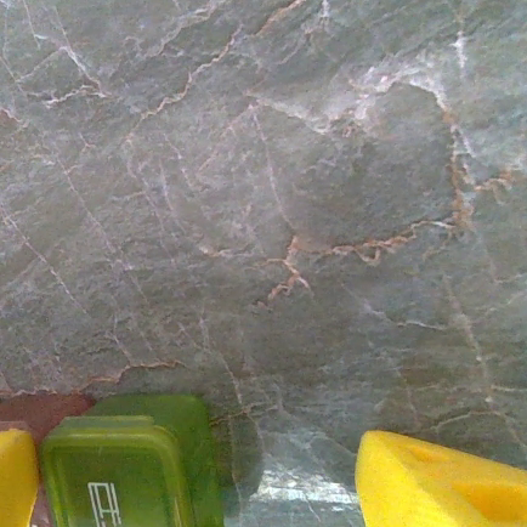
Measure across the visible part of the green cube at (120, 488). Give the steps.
Physical size ~ 3.4 cm
Edge pixels: (49, 498), (216, 477)
Size in pixels = sqrt((216 - 49)**2 + (498 - 477)**2) = 168 px
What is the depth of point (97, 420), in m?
0.094
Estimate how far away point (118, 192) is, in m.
0.103
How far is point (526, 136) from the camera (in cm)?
7.6
